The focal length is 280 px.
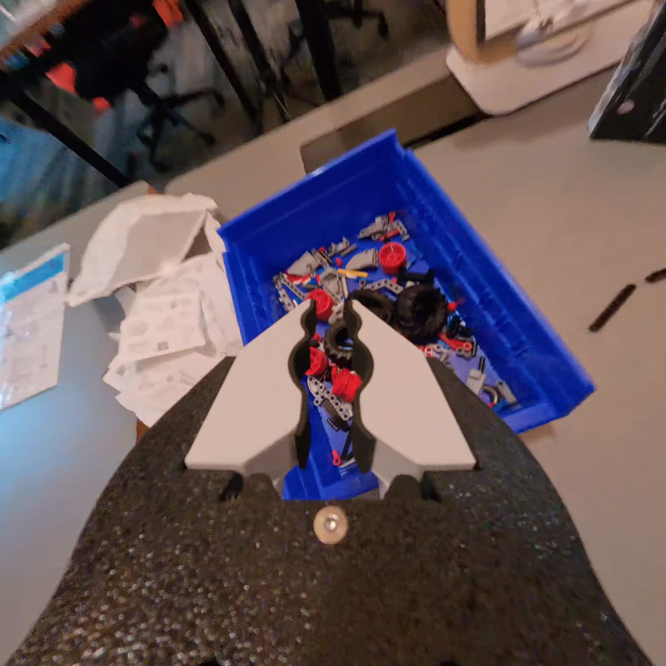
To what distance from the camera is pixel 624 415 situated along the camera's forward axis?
0.24 m

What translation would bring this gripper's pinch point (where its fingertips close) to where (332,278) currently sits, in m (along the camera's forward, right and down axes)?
(0.202, 0.000, -0.055)

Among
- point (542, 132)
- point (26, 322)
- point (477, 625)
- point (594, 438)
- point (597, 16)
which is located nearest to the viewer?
point (477, 625)

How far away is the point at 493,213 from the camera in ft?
1.07

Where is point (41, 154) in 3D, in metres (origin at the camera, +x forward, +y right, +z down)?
(2.471, -2.581, -1.575)

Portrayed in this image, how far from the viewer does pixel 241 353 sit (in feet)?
0.32

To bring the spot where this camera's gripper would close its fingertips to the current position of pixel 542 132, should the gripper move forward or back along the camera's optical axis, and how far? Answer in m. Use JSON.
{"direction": "forward", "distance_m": 0.188}

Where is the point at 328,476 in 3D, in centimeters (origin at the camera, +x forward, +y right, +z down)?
(25.7, -0.4, 13.2)

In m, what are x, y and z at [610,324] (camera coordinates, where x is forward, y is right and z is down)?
(0.259, 0.257, -0.008)

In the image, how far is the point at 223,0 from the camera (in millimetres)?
2283

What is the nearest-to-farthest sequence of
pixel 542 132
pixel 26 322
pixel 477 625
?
1. pixel 477 625
2. pixel 542 132
3. pixel 26 322

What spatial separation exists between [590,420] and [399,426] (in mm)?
271

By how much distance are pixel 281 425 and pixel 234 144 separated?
2086 mm

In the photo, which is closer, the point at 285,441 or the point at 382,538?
the point at 382,538

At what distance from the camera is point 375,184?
319 millimetres

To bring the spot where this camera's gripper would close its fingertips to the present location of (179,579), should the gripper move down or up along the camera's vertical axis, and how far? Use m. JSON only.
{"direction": "down", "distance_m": 0.053}

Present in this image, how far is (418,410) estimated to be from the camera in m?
0.08

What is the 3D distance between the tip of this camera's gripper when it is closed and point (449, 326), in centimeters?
18.3

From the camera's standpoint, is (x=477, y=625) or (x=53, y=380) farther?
(x=53, y=380)

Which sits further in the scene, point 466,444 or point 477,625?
point 466,444

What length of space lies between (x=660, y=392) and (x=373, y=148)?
336 millimetres

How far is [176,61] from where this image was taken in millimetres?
2312

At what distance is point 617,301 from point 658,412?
9.7cm

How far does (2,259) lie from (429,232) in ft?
2.73

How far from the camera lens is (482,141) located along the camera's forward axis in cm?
36.2

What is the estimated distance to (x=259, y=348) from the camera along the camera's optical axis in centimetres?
10.0

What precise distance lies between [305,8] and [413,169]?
0.53 metres
